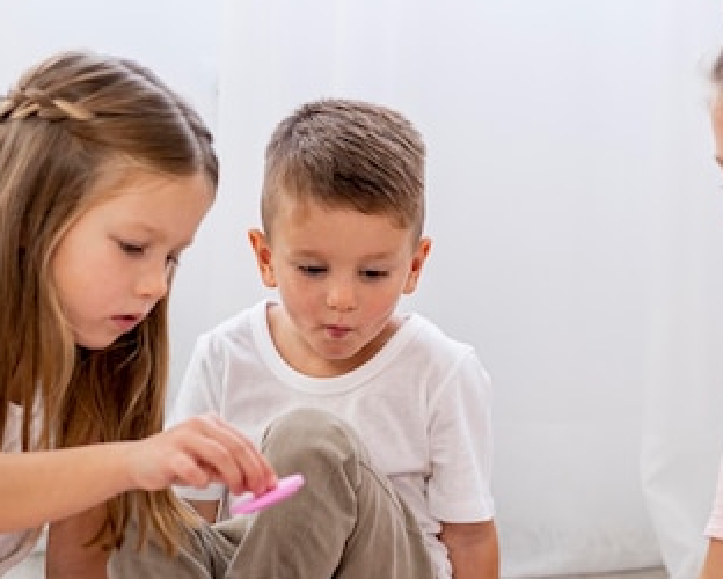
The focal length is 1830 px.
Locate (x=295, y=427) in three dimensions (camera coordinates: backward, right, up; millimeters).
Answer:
(-1541, -56, -116)

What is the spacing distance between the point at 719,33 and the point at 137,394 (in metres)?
1.17

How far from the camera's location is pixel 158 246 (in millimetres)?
1408

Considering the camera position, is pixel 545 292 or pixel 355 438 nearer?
pixel 355 438

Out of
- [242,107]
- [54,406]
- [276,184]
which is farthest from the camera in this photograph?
[242,107]

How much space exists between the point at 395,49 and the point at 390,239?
72 centimetres

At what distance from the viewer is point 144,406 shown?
59.3 inches

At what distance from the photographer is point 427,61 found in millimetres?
2368

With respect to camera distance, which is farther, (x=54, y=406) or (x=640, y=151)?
(x=640, y=151)

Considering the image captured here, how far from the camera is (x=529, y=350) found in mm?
2405

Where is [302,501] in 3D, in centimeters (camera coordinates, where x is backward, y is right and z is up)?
(-154, -5, -18)

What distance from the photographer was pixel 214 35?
239cm

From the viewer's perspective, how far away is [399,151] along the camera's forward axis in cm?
170

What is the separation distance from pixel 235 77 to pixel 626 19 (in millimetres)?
525

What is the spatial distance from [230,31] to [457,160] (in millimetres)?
336

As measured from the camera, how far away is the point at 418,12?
93.0 inches

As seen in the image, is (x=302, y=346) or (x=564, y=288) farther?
(x=564, y=288)

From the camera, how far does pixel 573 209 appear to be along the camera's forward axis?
241cm

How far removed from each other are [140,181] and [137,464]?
266 millimetres

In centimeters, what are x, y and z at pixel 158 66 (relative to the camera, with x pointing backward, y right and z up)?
(-237, -26, 29)

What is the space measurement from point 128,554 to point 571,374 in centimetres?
101

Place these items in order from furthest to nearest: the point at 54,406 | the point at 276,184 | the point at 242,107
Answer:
the point at 242,107, the point at 276,184, the point at 54,406

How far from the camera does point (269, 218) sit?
173 centimetres
